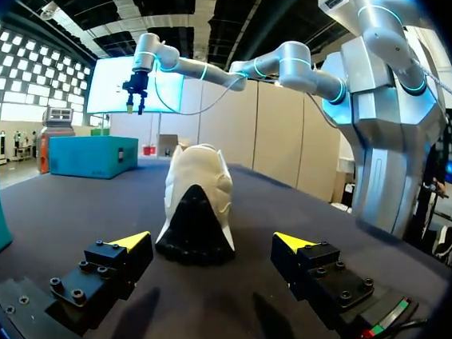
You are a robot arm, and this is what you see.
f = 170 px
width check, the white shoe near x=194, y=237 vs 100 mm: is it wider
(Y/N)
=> N.
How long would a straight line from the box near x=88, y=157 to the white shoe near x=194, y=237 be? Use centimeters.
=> The distance of the box near x=88, y=157 from the white shoe near x=194, y=237 is about 50.2 cm.
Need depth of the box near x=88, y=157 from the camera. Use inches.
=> Seen from the camera, the box near x=88, y=157 lies at a depth of 17.6 in.
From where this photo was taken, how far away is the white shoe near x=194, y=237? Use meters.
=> From the viewpoint of this photo, the white shoe near x=194, y=237 is 0.163 m away.
